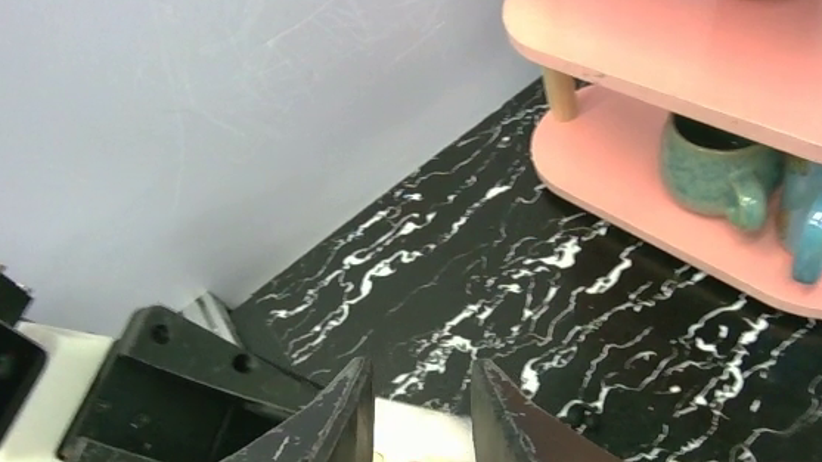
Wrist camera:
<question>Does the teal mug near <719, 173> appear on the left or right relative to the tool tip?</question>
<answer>Right.</answer>
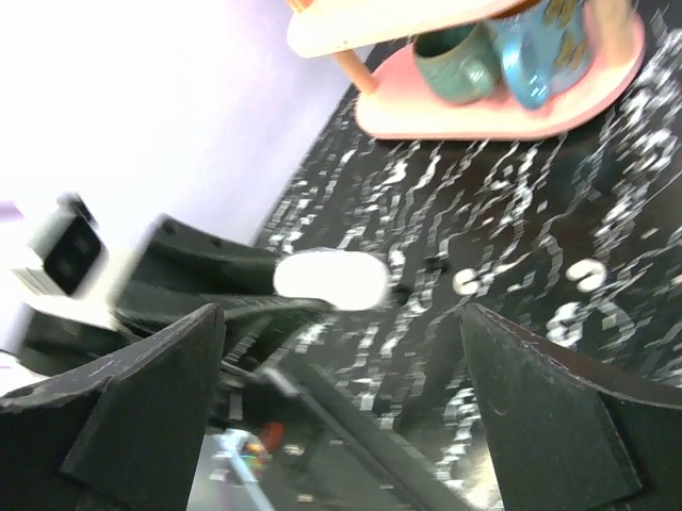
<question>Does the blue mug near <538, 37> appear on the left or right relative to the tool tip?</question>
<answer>Right.</answer>
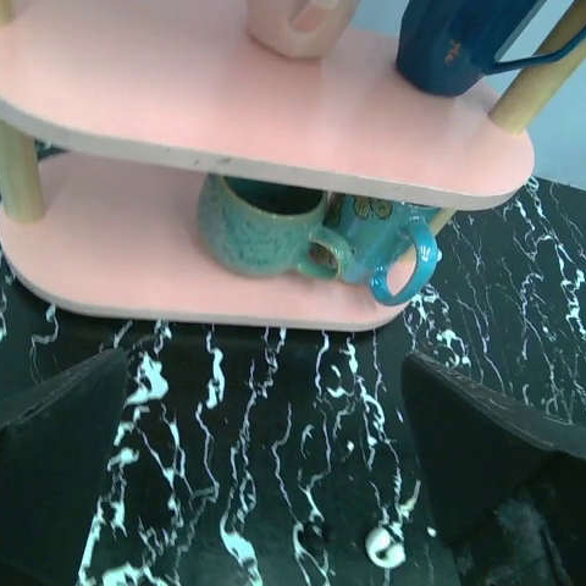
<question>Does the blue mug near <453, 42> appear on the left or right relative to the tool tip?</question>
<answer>Right.</answer>
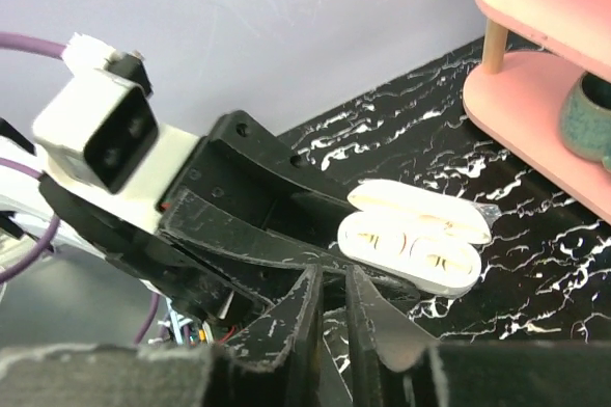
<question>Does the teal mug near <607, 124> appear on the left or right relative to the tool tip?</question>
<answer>Right.</answer>
